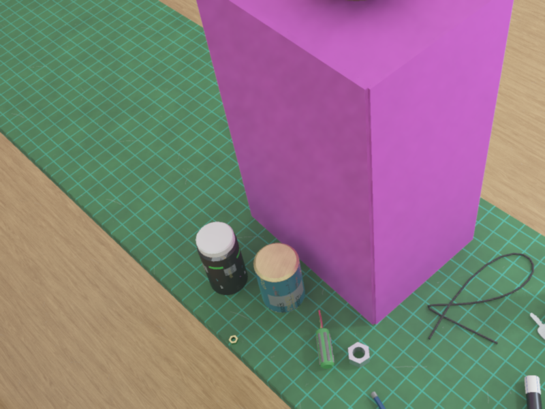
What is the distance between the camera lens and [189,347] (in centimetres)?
223.1

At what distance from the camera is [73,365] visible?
7.369 ft

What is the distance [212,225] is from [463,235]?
16.69 inches

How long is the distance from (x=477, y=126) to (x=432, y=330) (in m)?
0.352

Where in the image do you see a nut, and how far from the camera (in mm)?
[359,348], 1123 mm

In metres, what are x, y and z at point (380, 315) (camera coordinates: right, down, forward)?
(0.176, 0.181, 1.144)

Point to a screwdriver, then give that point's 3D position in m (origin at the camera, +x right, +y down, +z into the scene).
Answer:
(324, 345), at (0.083, 0.226, 1.121)

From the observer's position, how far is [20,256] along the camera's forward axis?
100.00 inches

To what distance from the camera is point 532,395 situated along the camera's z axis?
1033 mm

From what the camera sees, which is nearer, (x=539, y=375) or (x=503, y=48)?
(x=503, y=48)

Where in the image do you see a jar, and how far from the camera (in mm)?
[221, 258], 1133 mm

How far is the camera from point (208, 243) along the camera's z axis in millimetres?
1133

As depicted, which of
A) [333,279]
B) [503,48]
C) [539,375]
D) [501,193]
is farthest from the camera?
[501,193]

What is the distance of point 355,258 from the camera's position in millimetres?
1042

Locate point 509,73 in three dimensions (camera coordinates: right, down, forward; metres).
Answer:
(0.939, -0.520, 2.780)

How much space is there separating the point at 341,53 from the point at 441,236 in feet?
1.488

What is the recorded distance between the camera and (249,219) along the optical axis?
1.322 meters

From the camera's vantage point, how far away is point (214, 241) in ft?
3.717

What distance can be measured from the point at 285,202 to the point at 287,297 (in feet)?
0.512

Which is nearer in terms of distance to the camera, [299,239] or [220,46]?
[220,46]
